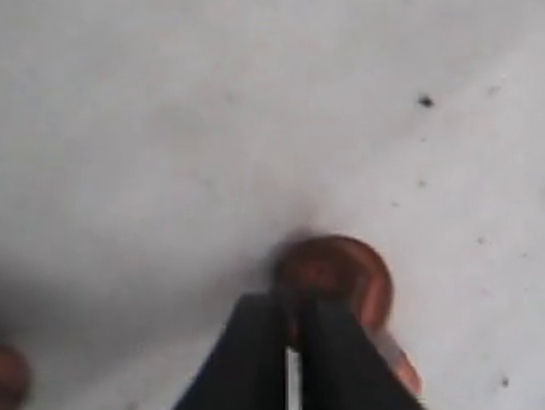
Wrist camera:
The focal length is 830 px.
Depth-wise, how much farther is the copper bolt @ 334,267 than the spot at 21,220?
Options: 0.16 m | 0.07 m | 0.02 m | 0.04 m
0.04 m
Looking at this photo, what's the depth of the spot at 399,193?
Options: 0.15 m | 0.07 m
0.15 m
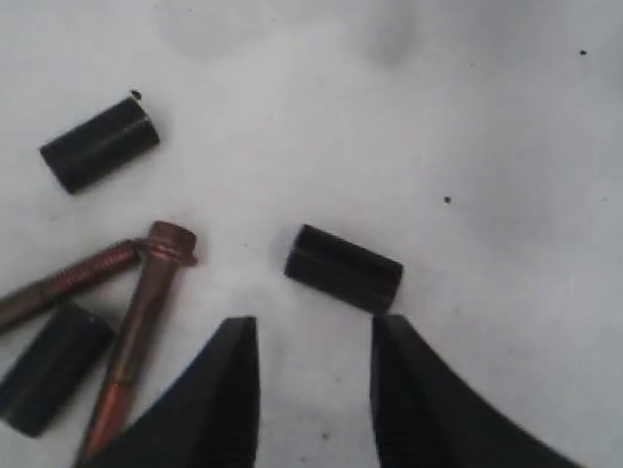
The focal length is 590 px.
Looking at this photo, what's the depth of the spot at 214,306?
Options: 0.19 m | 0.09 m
0.19 m
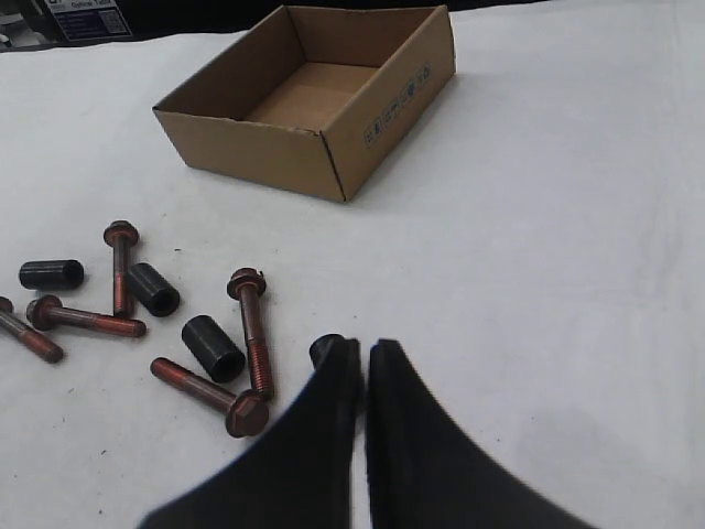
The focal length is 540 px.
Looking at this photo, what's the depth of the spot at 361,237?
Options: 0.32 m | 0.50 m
0.32 m
